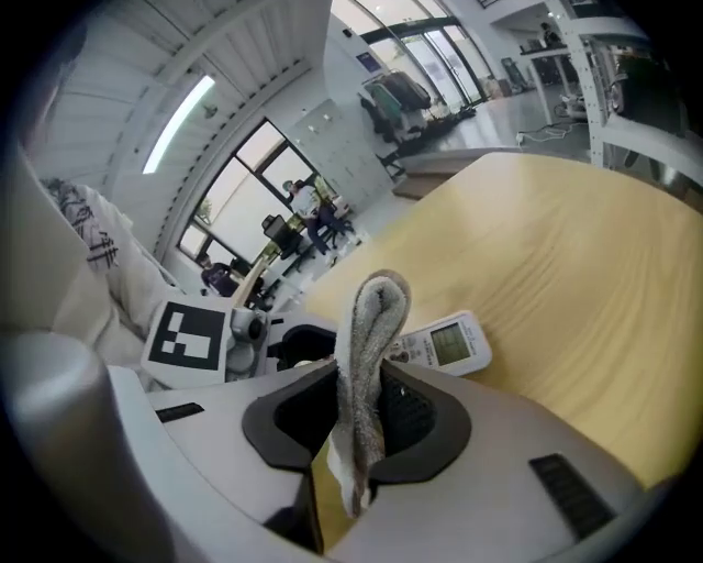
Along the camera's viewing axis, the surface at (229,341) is 108 mm out.
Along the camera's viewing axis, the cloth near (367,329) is 94 mm out.
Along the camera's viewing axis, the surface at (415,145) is 2473 mm out.
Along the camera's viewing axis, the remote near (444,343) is 124 mm out.
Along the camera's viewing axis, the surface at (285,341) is 151 mm out.
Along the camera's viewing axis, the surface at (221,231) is 2848 mm out.
